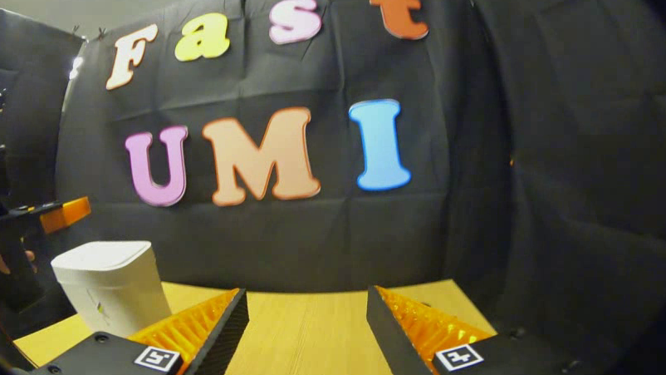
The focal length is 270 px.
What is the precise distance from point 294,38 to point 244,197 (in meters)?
0.619

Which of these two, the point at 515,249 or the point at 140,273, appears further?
the point at 515,249

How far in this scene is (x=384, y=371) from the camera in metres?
0.392

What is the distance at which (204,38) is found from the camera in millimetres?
780

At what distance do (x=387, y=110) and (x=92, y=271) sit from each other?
2.773 feet

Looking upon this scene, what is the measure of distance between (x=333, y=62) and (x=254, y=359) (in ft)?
3.040

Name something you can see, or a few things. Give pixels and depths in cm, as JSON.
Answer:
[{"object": "wooden desktop", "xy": [311, 359], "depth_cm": 44.4}, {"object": "white plastic lidded bin", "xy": [109, 284], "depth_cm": 30.2}]

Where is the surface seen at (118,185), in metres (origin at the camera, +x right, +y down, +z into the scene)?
(-0.787, -0.017, 0.781)

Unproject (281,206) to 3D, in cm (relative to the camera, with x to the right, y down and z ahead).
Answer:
(-14.7, 6.2, 78.5)

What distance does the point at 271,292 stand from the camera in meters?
0.794

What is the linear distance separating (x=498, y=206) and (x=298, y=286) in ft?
2.352

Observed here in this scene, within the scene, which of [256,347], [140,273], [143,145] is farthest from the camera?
[143,145]

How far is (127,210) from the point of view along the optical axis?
788 millimetres

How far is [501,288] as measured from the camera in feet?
2.656

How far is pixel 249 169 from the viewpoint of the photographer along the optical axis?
781mm

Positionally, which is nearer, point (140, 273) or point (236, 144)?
point (140, 273)

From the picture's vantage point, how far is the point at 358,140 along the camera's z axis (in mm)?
781

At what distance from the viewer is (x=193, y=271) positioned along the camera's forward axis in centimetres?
80.1
